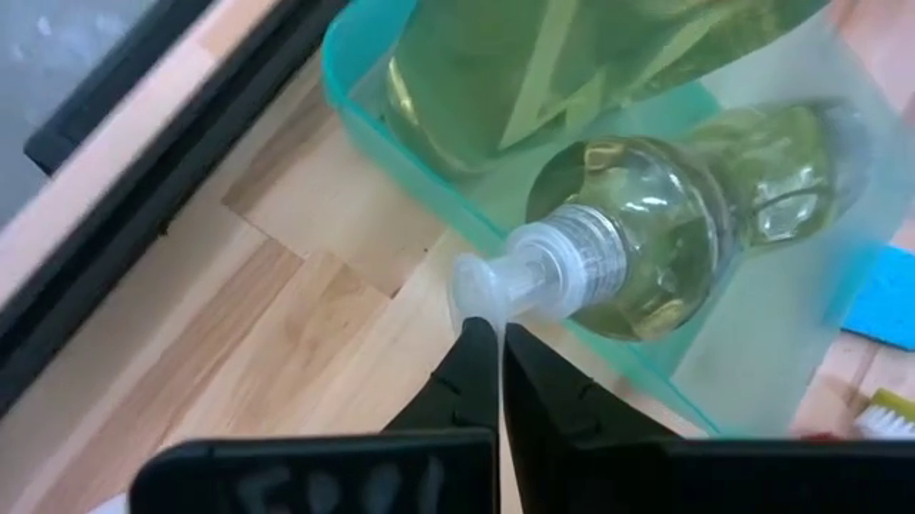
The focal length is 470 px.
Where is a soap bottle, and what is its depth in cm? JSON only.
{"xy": [649, 207], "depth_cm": 13.4}
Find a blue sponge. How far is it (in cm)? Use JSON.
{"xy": [881, 316], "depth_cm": 28.9}
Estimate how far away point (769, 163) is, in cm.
17.0
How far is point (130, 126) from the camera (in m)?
0.180
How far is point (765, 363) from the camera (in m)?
0.282
